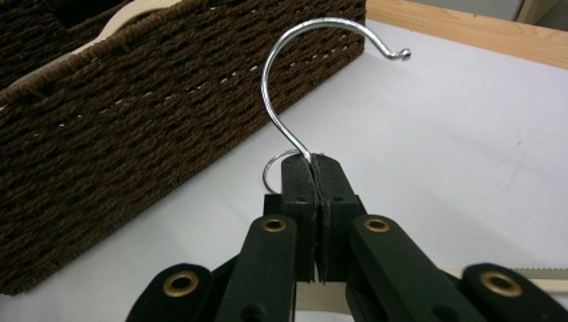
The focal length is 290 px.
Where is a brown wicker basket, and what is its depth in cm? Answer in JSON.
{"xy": [119, 122], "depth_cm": 18.7}
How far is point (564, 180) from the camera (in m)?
0.184
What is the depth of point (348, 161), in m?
0.229
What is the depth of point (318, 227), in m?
0.085
